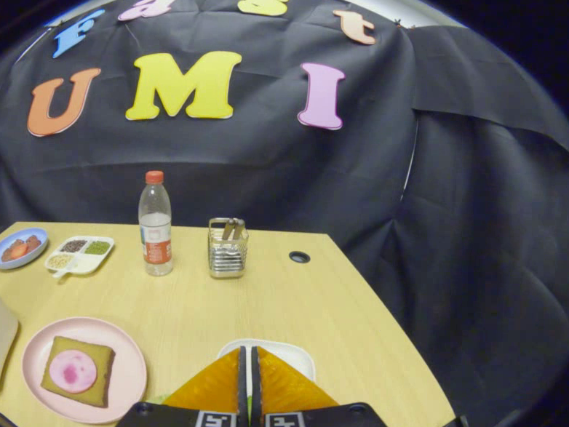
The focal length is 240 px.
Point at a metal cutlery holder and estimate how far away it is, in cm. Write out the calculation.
Position in the image: (228, 249)
Endpoints: (208, 248), (247, 248)
Size in pixels = 247 - 208 = 39 px
Actual size ≈ 7.8 cm
Depth = focal length · actual size / size in pixels = 240 · 7.8 / 39 = 48.0 cm
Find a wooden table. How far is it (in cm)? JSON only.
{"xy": [252, 301], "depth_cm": 43.4}
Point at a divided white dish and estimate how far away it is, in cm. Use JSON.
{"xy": [79, 254], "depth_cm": 43.6}
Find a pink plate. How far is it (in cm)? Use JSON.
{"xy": [129, 388], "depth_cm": 21.1}
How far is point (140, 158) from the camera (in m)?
0.63
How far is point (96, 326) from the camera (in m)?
0.28
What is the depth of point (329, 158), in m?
0.76
